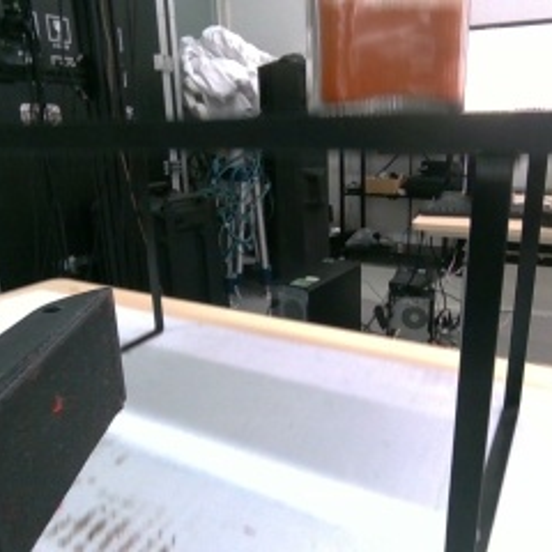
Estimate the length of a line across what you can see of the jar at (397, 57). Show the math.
Actual size ≈ 5.7 cm
Opposite edges: (309, 57), (463, 57)
Size in pixels = 463 - 309 = 154 px
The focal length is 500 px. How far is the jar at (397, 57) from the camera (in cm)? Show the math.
Depth = focal length · actual size / size in pixels = 500 · 5.7 / 154 = 18.5 cm
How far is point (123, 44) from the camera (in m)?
2.194
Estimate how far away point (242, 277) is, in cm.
267.8
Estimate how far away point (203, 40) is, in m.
2.752
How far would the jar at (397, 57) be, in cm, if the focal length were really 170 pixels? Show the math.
Depth = focal length · actual size / size in pixels = 170 · 5.7 / 154 = 6.3 cm
